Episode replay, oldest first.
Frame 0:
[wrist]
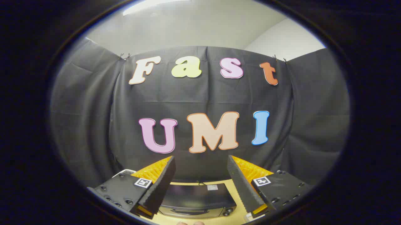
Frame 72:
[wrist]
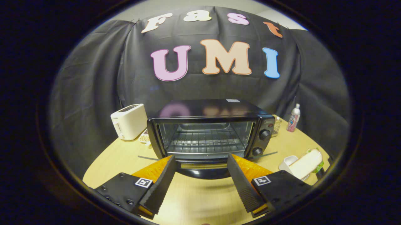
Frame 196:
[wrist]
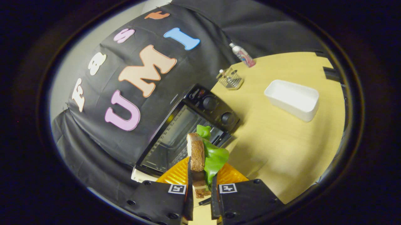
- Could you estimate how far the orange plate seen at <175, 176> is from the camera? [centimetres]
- 8 cm.
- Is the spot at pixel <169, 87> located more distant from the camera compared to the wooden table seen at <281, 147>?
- Yes.
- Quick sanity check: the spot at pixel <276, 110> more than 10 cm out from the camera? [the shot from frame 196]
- Yes.
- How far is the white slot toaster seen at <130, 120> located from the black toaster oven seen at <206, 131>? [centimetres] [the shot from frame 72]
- 36 cm.
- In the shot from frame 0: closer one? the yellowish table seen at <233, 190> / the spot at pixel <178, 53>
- The yellowish table seen at <233, 190>.
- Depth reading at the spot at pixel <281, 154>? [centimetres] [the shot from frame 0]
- 75 cm.
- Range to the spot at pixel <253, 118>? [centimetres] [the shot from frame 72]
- 22 cm.
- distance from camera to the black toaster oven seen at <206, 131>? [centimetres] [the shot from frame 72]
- 41 cm.
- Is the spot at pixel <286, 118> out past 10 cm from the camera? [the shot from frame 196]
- Yes.
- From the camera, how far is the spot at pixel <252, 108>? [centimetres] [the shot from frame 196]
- 31 cm.
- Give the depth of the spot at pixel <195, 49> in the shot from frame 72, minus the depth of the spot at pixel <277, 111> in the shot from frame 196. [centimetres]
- 31 cm.
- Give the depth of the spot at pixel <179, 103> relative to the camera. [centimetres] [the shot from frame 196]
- 21 cm.
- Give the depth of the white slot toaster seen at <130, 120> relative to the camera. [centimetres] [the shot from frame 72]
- 39 cm.
